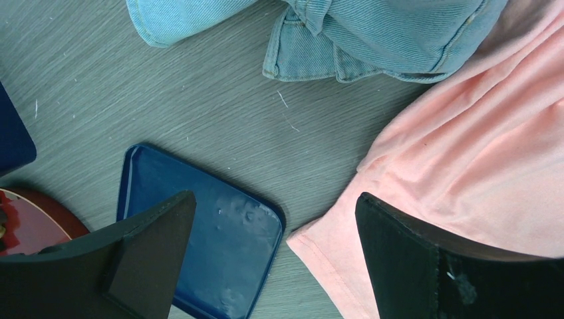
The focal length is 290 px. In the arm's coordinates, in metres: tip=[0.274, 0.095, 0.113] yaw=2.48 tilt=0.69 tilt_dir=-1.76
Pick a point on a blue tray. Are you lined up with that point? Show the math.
Blue tray: at (237, 229)
Going straight down, the gripper lands at: (317, 153)
Gap right in the picture ~ -0.079 m
Gap up in the picture ~ -0.086 m
Picture right, in the arm's axes = (cos(yaw), sin(yaw)) = (cos(2.48), sin(2.48)) = (-0.789, 0.614)
Picture up, in the arm's axes = (-sin(yaw), cos(yaw)) = (-0.614, -0.789)
Move = gap right * picture right + gap up * picture up = -0.079 * (-0.789, 0.614) + (-0.086) * (-0.614, -0.789) = (0.115, 0.019) m
New position = tip + move = (0.274, 0.095) + (0.115, 0.019) = (0.389, 0.114) m
Distance to move = sqrt(0.115**2 + 0.019**2) = 0.117 m
Lined up (within 0.02 m)? 0.117 >= 0.02, so no
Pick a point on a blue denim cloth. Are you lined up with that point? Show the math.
Blue denim cloth: at (349, 40)
Going straight down, the gripper lands at: (317, 153)
Gap right in the picture ~ 0.027 m
Gap up in the picture ~ 0.082 m
Picture right, in the arm's axes = (cos(yaw), sin(yaw)) = (cos(2.48), sin(2.48)) = (-0.789, 0.614)
Picture up, in the arm's axes = (-sin(yaw), cos(yaw)) = (-0.614, -0.789)
Move = gap right * picture right + gap up * picture up = 0.027 * (-0.789, 0.614) + 0.082 * (-0.614, -0.789) = (-0.072, -0.048) m
New position = tip + move = (0.274, 0.095) + (-0.072, -0.048) = (0.202, 0.047) m
Distance to move = sqrt((-0.072)**2 + (-0.048)**2) = 0.087 m
Lined up (within 0.02 m)? 0.087 >= 0.02, so no
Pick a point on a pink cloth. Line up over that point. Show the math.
Pink cloth: at (463, 163)
Going straight down, the gripper lands at: (317, 153)
Gap right in the picture ~ 0.105 m
Gap up in the picture ~ 0.003 m
Picture right, in the arm's axes = (cos(yaw), sin(yaw)) = (cos(2.48), sin(2.48)) = (-0.789, 0.614)
Picture up, in the arm's axes = (-sin(yaw), cos(yaw)) = (-0.614, -0.789)
Move = gap right * picture right + gap up * picture up = 0.105 * (-0.789, 0.614) + 0.003 * (-0.614, -0.789) = (-0.085, 0.062) m
New position = tip + move = (0.274, 0.095) + (-0.085, 0.062) = (0.189, 0.157) m
Distance to move = sqrt((-0.085)**2 + 0.062**2) = 0.105 m
Lined up before moving (within 0.02 m)? 0.105 >= 0.02, so no
